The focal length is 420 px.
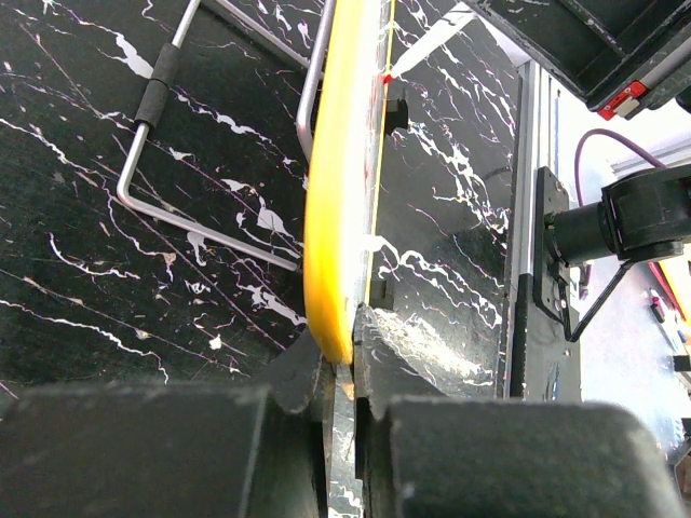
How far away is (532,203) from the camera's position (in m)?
0.503

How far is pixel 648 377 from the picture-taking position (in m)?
0.644

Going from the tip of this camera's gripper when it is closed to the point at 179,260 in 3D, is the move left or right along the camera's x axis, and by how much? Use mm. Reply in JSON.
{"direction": "left", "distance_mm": 83}

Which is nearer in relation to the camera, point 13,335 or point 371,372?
point 371,372

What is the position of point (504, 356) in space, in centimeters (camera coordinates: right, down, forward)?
(15.2, 9.0, 40.4)

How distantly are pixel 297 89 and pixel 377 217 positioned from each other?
0.354 feet

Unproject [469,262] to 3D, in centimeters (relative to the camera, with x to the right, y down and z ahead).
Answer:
(11.3, 0.0, 38.9)

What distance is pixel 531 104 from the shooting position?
58.8 centimetres

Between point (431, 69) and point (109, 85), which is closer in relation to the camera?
point (109, 85)

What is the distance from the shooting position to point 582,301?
53.2cm

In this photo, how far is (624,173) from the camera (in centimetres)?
78.3

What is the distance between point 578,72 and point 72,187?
0.807 feet

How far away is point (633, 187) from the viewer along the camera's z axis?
416 millimetres

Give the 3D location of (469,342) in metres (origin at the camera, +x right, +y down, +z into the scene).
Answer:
(0.105, 0.069, 0.362)

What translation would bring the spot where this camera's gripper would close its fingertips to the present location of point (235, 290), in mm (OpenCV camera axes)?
(-59, -4, 81)

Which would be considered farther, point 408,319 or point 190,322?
point 408,319

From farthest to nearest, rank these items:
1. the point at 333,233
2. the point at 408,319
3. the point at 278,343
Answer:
the point at 408,319 > the point at 278,343 > the point at 333,233

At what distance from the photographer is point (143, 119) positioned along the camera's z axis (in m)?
0.212

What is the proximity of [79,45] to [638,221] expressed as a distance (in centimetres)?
47.2

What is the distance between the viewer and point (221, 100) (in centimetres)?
25.1

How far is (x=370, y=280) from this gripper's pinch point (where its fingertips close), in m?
0.151

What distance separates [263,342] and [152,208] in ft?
0.299

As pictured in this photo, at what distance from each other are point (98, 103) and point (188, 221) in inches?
2.78

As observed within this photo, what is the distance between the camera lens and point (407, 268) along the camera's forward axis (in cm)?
33.0

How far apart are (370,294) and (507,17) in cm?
17.5

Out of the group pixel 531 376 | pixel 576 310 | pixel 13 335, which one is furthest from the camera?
pixel 576 310

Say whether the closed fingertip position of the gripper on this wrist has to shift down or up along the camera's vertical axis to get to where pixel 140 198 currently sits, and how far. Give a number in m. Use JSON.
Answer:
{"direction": "up", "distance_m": 0.052}
